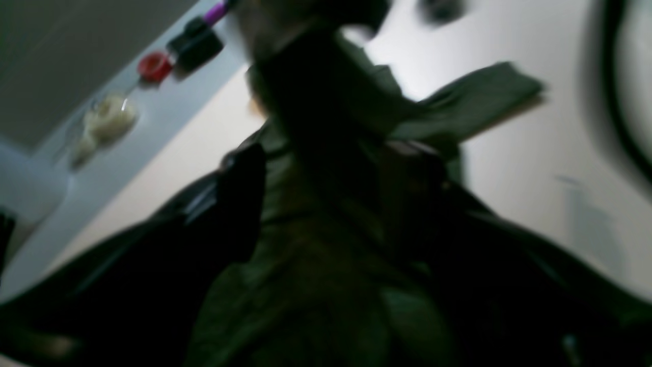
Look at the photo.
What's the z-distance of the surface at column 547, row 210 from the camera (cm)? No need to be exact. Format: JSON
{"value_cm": 20}

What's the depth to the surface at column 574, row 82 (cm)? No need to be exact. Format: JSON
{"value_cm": 24}

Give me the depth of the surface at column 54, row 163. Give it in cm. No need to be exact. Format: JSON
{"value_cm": 33}

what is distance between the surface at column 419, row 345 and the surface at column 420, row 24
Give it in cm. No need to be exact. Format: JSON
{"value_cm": 32}

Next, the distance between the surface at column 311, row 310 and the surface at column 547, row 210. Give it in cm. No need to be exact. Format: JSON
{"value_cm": 19}

